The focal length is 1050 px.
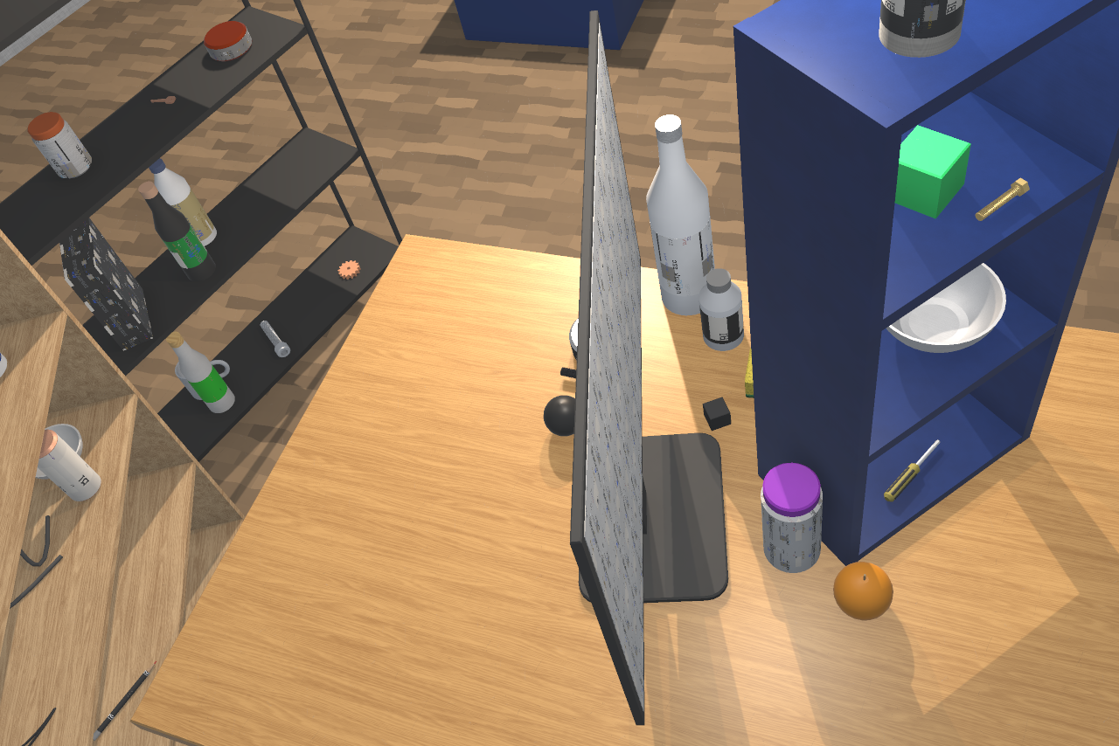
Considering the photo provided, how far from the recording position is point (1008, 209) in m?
0.88

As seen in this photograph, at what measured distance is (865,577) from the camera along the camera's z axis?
108.5 centimetres

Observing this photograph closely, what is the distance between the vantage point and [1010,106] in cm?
93.5

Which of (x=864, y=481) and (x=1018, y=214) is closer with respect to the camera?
(x=1018, y=214)

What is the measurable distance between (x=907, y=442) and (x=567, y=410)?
0.40 m

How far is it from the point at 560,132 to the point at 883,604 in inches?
72.29

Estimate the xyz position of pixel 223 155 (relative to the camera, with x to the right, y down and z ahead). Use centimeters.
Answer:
(-92.2, -59.9, 287.4)

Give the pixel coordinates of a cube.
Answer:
[930, 170]

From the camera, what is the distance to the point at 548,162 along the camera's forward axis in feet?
8.59

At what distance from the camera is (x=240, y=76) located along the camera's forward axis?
195.5cm

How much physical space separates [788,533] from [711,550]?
12.7 centimetres

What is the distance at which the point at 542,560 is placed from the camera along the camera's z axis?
123.5 centimetres

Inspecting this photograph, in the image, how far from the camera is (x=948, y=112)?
95.7 centimetres

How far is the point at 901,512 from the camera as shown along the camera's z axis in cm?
117.4

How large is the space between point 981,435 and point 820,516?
10.19 inches

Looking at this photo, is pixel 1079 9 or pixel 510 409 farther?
pixel 510 409

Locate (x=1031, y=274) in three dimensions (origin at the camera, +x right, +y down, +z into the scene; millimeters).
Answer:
(466, -97, 1035)

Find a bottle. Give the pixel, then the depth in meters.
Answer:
(679, 223), 1.277 meters

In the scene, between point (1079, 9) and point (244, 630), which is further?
point (244, 630)
